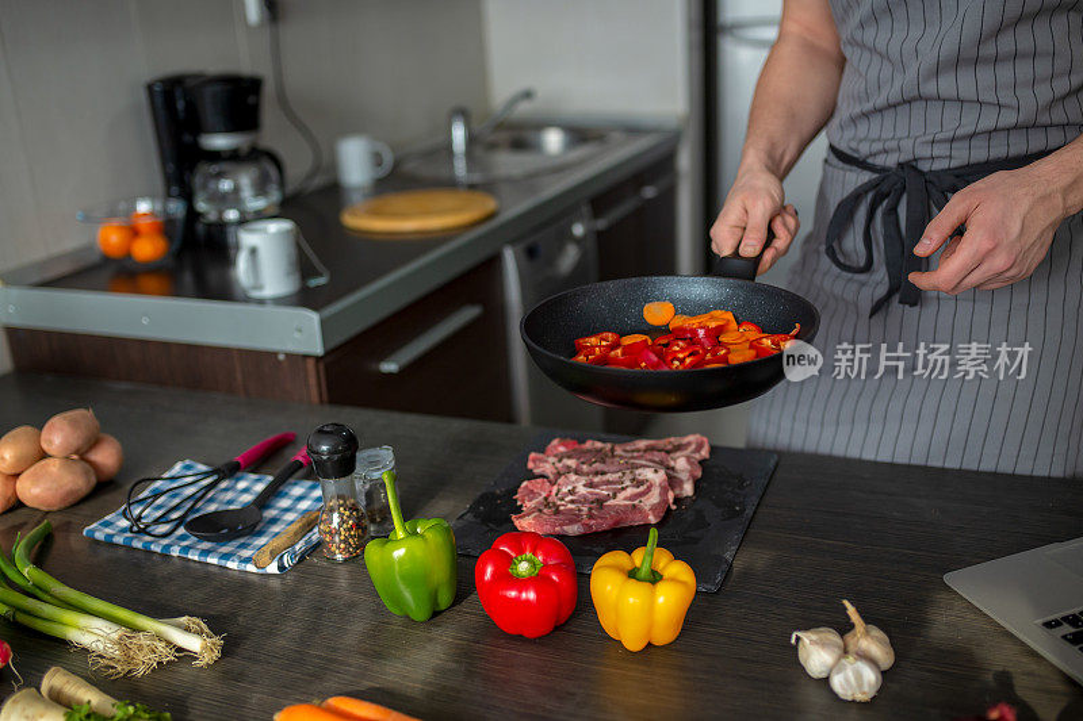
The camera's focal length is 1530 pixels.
Input: Of the green bell pepper at pixel (413, 563) and the blue checkered kitchen towel at pixel (215, 501), which lies nearer to the camera?
Output: the green bell pepper
Input: Tell me the distance from the viewpoint to the frying pan at pixel (628, 318).
Output: 1.56 meters
Input: Camera distance of the spring onion at pixel (113, 610)?
Output: 1.36 meters
Input: How far does the whisk with red handle at pixel (192, 498) lie from the point of view of this shot?
Output: 1.58 meters
Input: Estimate the camera's range to the spot at (773, 79).
Output: 1.85 meters
Input: farther from camera: the spot at (280, 271) or the spot at (10, 568)?
Output: the spot at (280, 271)
